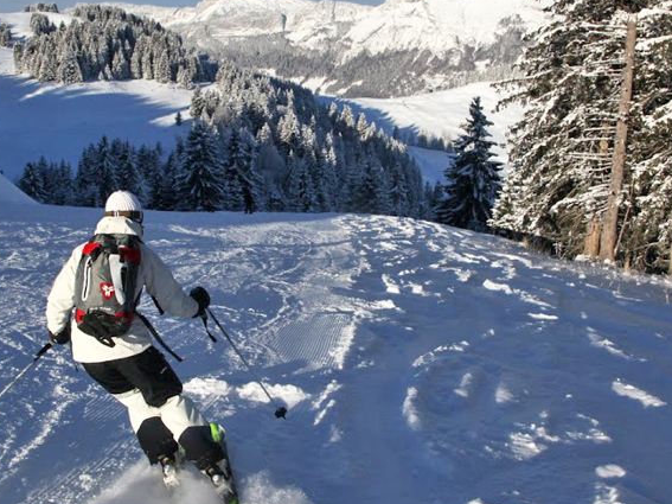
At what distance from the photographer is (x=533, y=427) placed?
5436mm

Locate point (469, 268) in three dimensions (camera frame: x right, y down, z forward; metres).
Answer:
(2.81, 0.35, 13.63)

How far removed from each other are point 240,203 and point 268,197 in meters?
7.90

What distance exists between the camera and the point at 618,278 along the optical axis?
1361 cm

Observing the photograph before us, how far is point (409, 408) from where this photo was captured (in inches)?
228

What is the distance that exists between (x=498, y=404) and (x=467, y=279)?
21.7 ft

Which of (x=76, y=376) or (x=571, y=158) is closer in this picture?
(x=76, y=376)

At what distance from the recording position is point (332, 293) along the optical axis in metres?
10.6

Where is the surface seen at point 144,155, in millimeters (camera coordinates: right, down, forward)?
(-21710, -10820, 68871)

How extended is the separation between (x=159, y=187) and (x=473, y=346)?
49.0 metres

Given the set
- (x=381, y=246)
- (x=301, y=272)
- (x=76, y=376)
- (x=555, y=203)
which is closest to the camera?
(x=76, y=376)

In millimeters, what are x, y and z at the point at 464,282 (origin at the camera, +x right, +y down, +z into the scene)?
(2365, 575, 12020)

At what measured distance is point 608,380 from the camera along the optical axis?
21.9ft

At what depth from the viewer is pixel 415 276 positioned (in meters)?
12.4

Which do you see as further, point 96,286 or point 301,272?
point 301,272

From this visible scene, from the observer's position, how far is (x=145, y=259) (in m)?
4.14

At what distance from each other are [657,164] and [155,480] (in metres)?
13.7

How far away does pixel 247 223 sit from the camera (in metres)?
20.0

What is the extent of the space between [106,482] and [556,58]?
59.7ft

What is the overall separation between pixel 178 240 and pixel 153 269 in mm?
11261

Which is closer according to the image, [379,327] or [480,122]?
[379,327]

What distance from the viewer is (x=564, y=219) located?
19.3 meters

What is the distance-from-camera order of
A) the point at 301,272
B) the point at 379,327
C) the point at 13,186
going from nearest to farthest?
the point at 379,327
the point at 301,272
the point at 13,186
